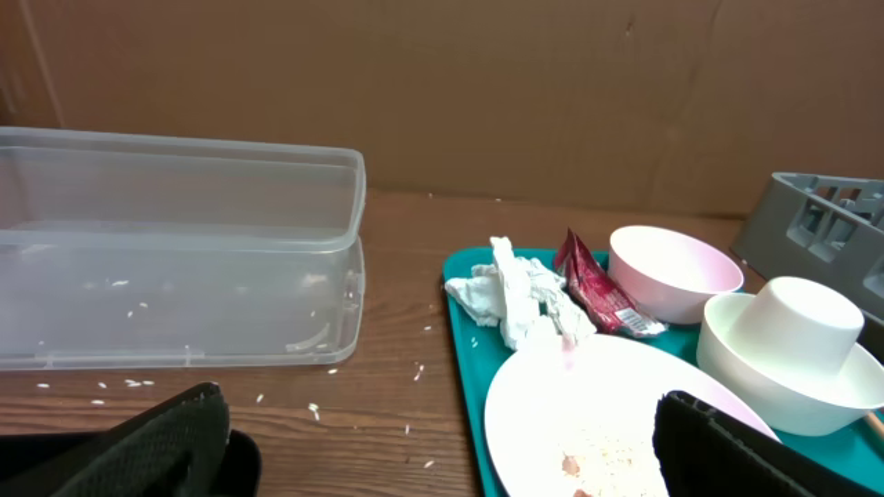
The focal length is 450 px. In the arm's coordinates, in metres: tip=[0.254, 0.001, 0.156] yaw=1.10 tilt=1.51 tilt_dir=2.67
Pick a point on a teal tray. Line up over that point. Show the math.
Teal tray: pixel (846, 450)
Spot straight below the gripper: below the image
Offset right in the image: about 0.300 m
Offset up in the image: about 0.135 m
Image right, in the arm's axes = (cos(yaw), sin(yaw)) = (cos(1.10), sin(1.10)) = (0.454, 0.891)
Image up, in the arm's axes = (-sin(yaw), cos(yaw)) = (-0.891, 0.454)
Move = offset right * image right + offset up * image up = 0.300 * (0.454, 0.891) + 0.135 * (-0.891, 0.454) = (0.016, 0.329) m
New position = tip + move = (0.254, 0.001) + (0.016, 0.329) = (0.270, 0.330) m
Length of the move = sqrt(0.016^2 + 0.329^2) = 0.329 m
Lined up to begin with (within 0.02 m)? 0.329 >= 0.02, so no
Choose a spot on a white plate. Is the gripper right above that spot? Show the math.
White plate: pixel (622, 374)
Spot straight below the gripper: below the image
Offset right in the image: about 0.148 m
Offset up in the image: about 0.171 m
Image right, in the arm's axes = (cos(yaw), sin(yaw)) = (cos(1.10), sin(1.10)) = (0.454, 0.891)
Image up, in the arm's axes = (-sin(yaw), cos(yaw)) = (-0.891, 0.454)
Move = offset right * image right + offset up * image up = 0.148 * (0.454, 0.891) + 0.171 * (-0.891, 0.454) = (-0.085, 0.210) m
New position = tip + move = (0.254, 0.001) + (-0.085, 0.210) = (0.169, 0.211) m
Length of the move = sqrt((-0.085)^2 + 0.210^2) = 0.227 m
Lined up (within 0.02 m)? 0.227 >= 0.02, so no
